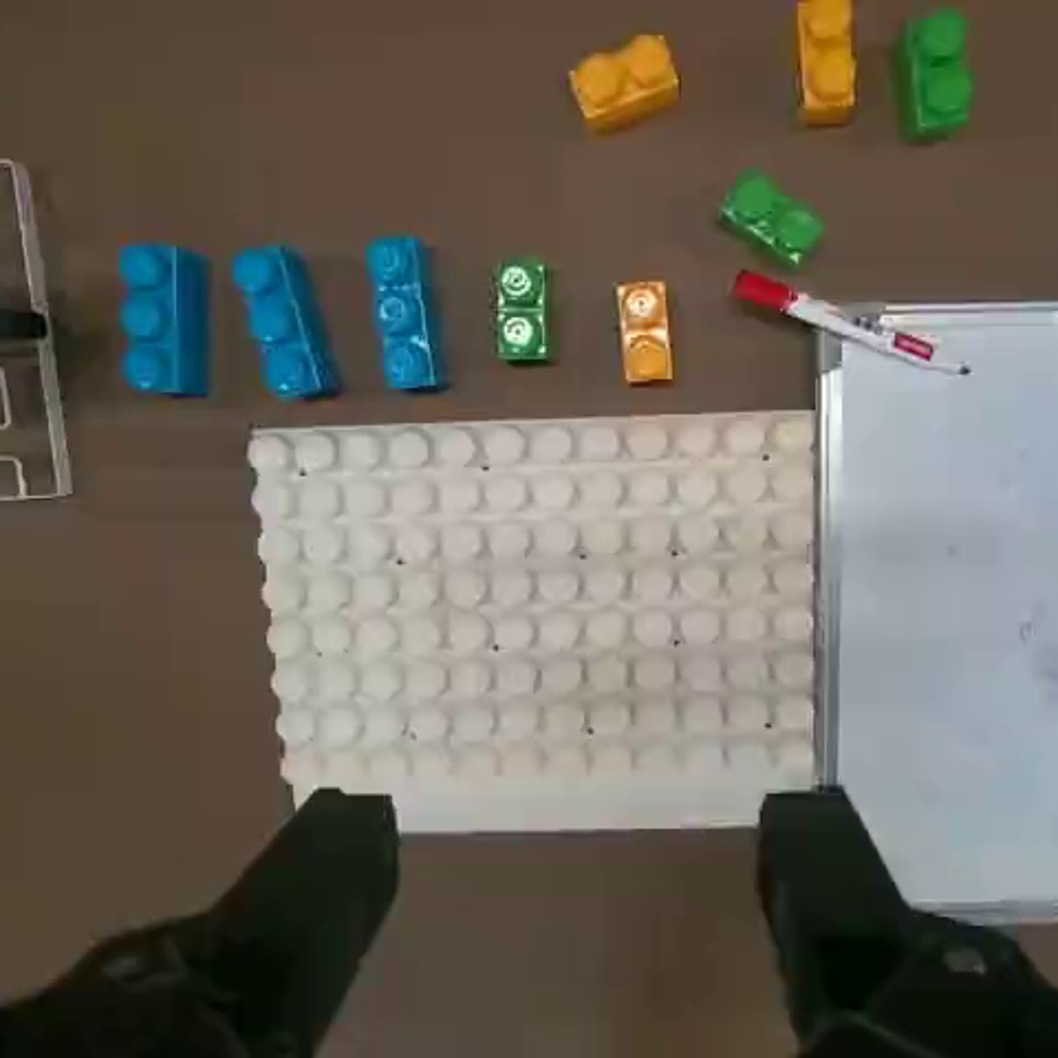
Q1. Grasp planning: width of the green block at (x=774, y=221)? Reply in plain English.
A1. It's about 1.3 inches across.

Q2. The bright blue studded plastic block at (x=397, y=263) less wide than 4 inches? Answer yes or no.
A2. yes

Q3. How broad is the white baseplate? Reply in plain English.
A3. Best guess: 14.6 inches.

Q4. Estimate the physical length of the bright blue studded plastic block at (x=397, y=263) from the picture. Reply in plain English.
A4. around 3.7 inches

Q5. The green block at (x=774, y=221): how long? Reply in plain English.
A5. Around 2.4 inches, longest side.

